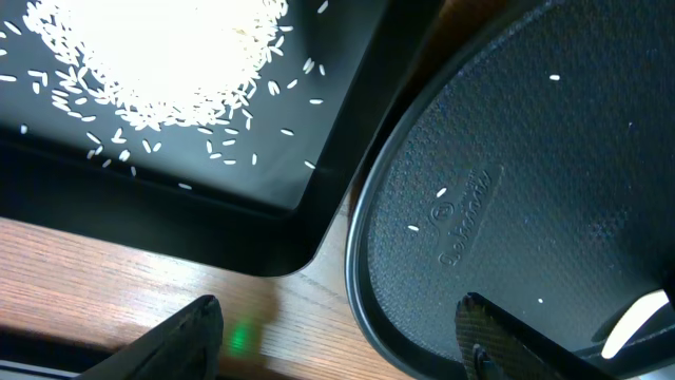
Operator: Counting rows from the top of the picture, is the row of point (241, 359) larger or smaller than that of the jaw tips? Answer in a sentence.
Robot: The row number is larger for point (241, 359).
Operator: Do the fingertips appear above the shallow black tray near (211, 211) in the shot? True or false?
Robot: False.
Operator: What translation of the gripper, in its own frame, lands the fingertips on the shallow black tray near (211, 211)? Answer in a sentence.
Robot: Move 74 mm left, 26 mm down and 101 mm forward.
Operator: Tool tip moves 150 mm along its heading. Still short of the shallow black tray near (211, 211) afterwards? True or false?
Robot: false
